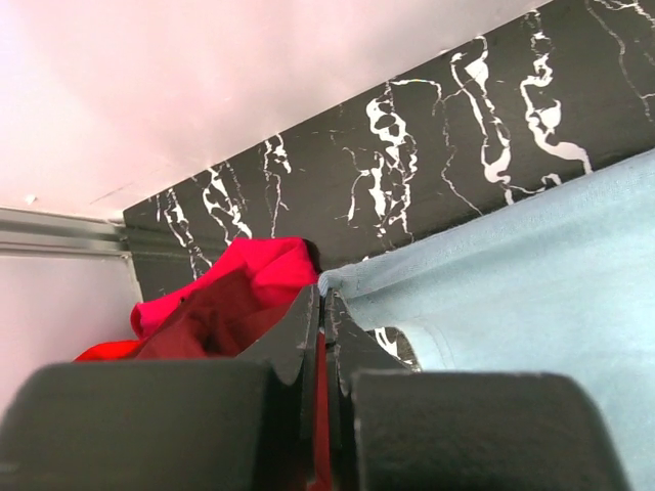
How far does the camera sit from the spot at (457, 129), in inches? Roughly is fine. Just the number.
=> 12
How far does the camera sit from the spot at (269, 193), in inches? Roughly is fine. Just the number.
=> 14
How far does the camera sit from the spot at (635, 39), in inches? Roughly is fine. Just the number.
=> 10
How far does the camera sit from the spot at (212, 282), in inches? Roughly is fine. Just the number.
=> 13
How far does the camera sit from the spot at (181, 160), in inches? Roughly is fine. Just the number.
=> 13
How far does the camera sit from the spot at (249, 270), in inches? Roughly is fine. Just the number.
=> 13
